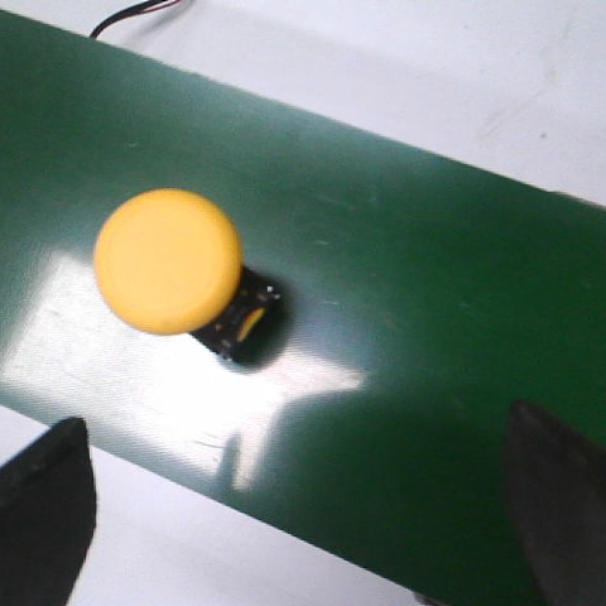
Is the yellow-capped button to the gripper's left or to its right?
That's left.
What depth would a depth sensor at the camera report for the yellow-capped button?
I'd say 14.8 centimeters.
